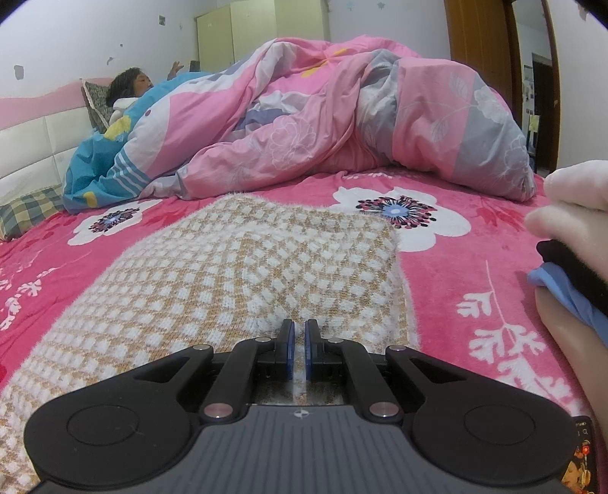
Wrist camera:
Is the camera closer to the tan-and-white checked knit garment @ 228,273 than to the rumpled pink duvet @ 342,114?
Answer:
yes
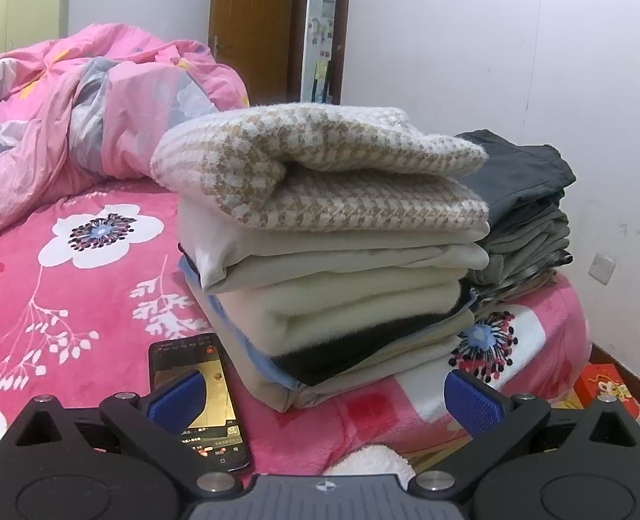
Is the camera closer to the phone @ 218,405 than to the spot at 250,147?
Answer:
no
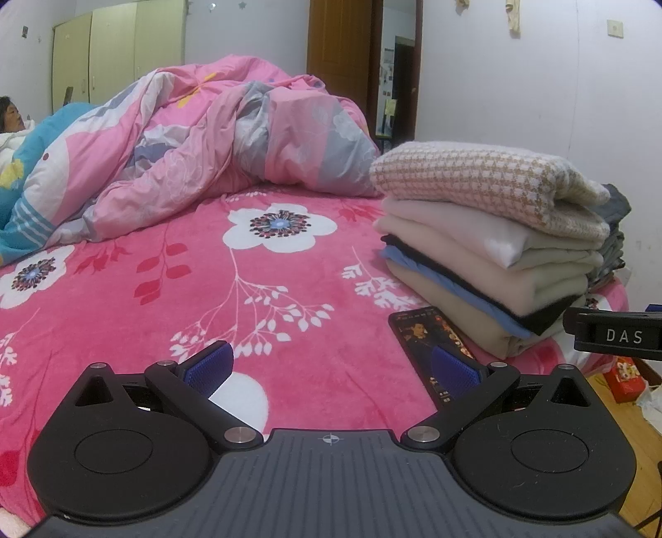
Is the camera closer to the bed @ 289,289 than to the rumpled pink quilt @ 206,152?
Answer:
yes
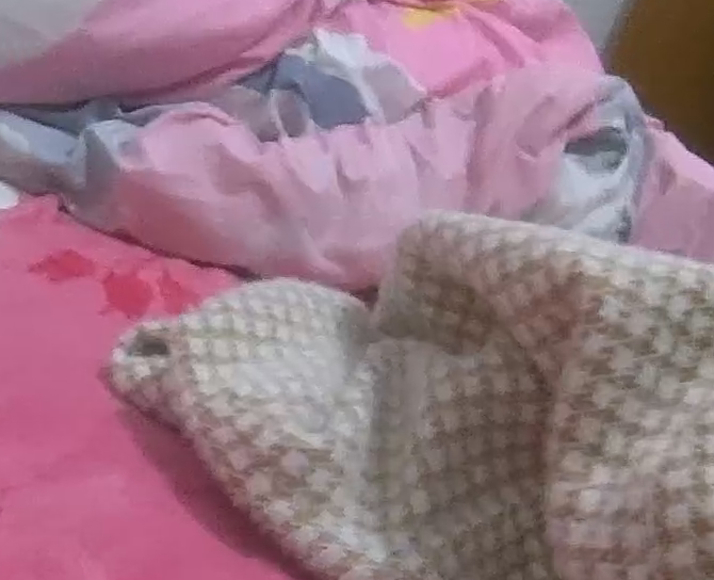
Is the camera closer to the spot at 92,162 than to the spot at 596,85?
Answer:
yes
